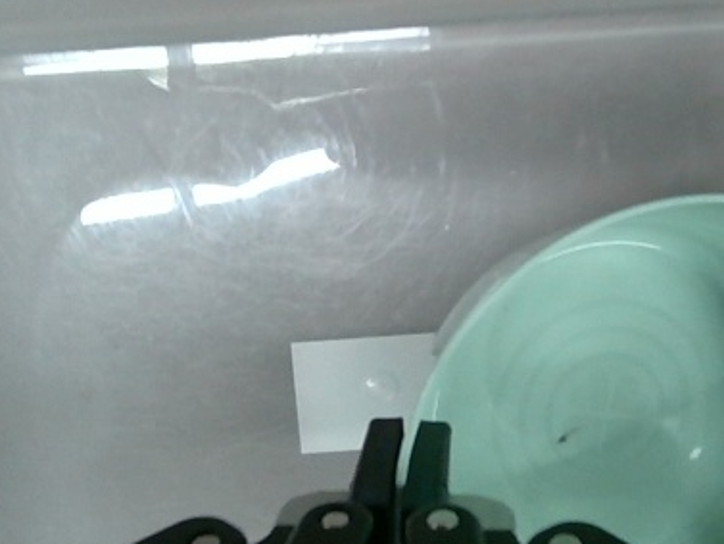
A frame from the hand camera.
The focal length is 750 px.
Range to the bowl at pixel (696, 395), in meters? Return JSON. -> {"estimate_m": 0.186}
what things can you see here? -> a green bowl, a white rectangle, black gripper fingers
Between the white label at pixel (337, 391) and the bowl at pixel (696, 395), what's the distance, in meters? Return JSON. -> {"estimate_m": 0.107}
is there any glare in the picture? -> yes, there are bright white reflections on the shiny surface toward the upper left.
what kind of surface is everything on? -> it's a smooth, shiny grey surface with some fine scuffs.
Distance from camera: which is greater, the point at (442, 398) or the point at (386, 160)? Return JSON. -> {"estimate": "point at (386, 160)"}
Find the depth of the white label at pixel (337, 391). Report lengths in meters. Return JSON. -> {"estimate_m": 0.238}
